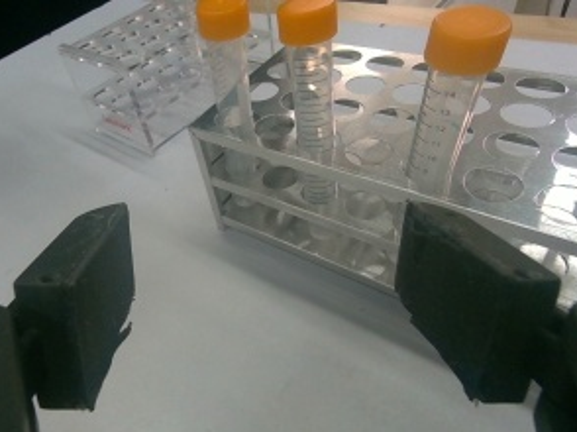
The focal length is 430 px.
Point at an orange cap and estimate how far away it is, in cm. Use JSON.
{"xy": [470, 28], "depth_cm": 11.6}
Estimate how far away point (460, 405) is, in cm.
17.1
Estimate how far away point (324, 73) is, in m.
0.160
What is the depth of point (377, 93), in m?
0.199
